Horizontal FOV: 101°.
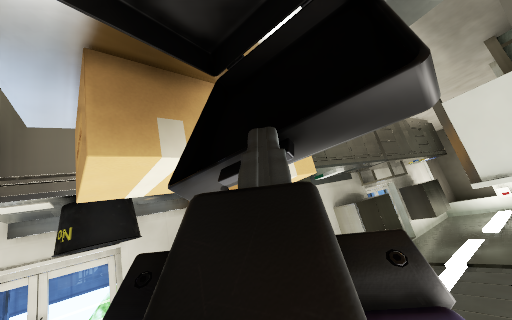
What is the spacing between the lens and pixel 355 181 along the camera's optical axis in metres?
3.64

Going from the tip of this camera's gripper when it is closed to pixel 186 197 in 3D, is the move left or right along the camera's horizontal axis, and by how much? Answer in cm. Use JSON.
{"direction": "left", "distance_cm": 9.3}

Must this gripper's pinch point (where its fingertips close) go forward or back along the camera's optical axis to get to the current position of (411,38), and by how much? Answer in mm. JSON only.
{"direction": "back", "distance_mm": 39}

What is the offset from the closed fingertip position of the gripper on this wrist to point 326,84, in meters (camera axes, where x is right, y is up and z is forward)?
(0.068, 0.061, 0.054)

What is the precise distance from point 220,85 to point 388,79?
34.7 centimetres

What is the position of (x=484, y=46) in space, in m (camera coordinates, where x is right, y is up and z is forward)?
(2.639, 1.311, 2.453)

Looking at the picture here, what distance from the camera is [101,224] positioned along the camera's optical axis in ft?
4.05

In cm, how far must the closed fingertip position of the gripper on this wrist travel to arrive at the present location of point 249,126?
12.1

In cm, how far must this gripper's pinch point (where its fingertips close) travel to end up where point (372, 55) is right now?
13.4

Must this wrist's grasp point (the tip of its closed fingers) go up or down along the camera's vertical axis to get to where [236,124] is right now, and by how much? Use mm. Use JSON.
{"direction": "up", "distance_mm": 35}

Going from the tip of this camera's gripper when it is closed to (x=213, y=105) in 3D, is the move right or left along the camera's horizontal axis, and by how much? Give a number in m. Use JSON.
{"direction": "left", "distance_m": 0.082}

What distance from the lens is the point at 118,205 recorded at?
1.35m

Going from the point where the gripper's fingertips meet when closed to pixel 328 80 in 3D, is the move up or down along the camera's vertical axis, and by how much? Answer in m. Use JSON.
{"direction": "up", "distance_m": 0.066}

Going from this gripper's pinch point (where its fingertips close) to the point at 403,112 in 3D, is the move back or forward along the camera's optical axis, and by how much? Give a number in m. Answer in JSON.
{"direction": "back", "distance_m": 0.030}

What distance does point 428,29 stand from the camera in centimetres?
193.1

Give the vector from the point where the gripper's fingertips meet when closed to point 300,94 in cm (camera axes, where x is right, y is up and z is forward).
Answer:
(4.6, 5.8, 7.7)

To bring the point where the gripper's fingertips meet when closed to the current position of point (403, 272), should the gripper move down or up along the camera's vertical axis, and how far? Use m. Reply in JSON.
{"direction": "down", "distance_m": 0.044}

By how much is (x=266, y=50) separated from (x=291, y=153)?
0.904ft

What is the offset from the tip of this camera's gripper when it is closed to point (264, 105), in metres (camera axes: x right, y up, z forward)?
(0.006, 0.057, 0.124)

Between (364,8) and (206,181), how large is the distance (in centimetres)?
28.2
